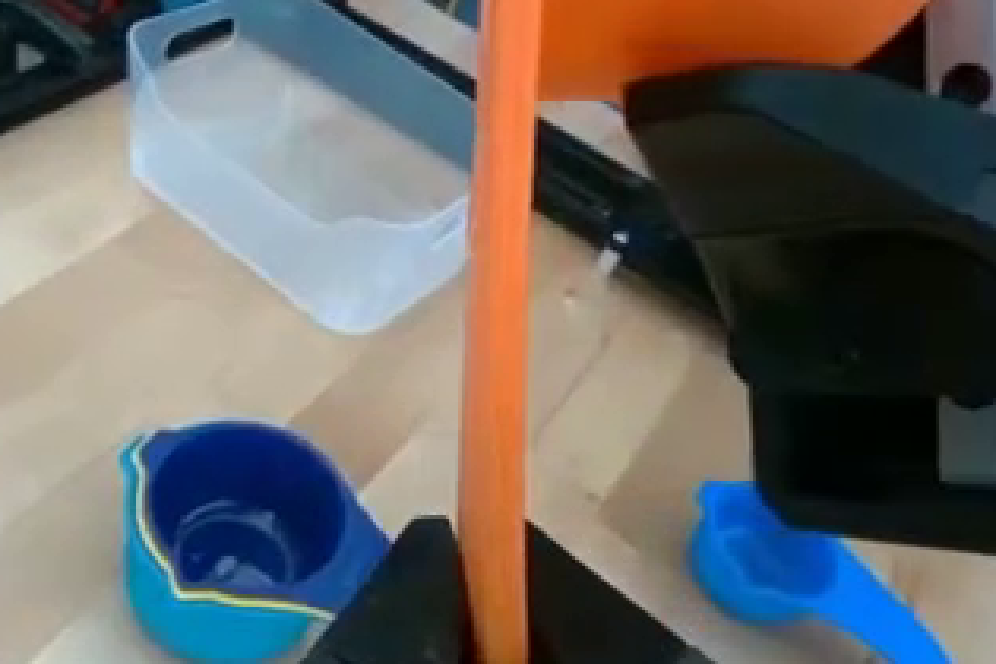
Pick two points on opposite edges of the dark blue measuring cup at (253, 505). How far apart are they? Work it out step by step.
Physical span ≈ 8.9 cm
Edge pixels: (251, 420), (259, 657)
Apparent span = √((259 - 251)² + (657 - 420)²) = 237 px
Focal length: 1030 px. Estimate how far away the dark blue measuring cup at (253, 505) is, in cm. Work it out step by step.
Distance from the camera = focal length · physical span / apparent span = 1030 · 8.9 / 237 = 38.7 cm
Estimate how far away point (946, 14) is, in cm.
14.5
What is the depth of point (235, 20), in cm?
60.3
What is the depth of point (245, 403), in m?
0.485
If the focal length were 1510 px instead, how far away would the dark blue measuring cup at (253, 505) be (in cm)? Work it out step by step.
Distance from the camera = focal length · physical span / apparent span = 1510 · 8.9 / 237 = 56.7 cm
